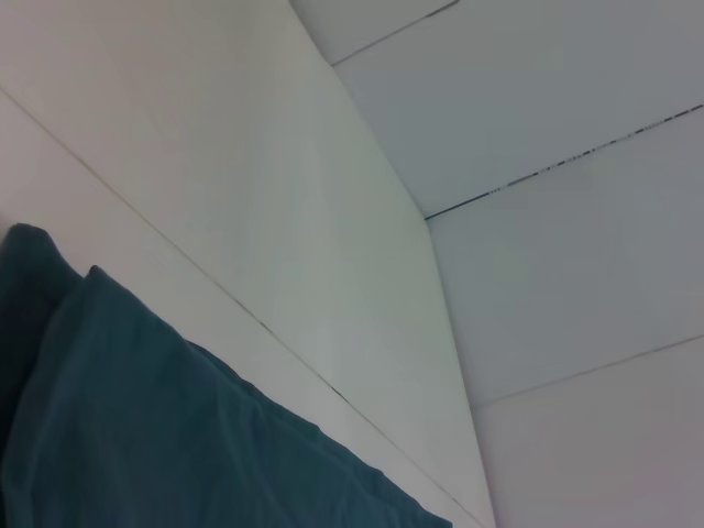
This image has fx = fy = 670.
- Straight-line distance, the blue shirt near (142,429) to the pale wall near (550,109) in inches?
- Approx. 36.2 inches
- Is it the case that the pale wall near (550,109) is closer to the camera than the blue shirt near (142,429)? Write 1 for yes and 0 for no.
- 0
- Which of the two, the surface at (520,121) or the surface at (199,242), is further from the camera?
- The surface at (520,121)
- What depth does the camera see the surface at (92,395) at in inches?
- Approx. 11.1 inches
- distance camera the surface at (296,237)
(Unit: inches)
- Approx. 23.4 inches
- Tell me the distance from the viewpoint to the surface at (587,376). (Unit: inches)
- Approx. 37.5 inches
- In this picture, how far from the camera is the surface at (580,285) in inches?
- Approx. 40.3 inches
